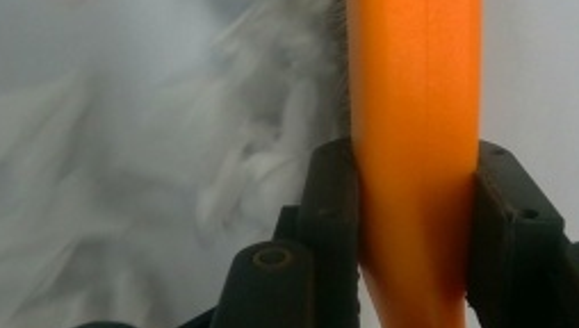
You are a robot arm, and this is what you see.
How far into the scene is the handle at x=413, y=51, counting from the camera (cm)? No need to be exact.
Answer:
roughly 8 cm
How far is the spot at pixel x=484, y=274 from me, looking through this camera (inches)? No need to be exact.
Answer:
roughly 3 in
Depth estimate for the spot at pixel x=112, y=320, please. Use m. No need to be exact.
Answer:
roughly 0.15 m
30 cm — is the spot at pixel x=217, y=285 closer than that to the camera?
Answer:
yep
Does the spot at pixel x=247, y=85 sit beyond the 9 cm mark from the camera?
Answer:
yep
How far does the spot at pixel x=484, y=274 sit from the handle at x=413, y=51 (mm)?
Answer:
roughly 40 mm
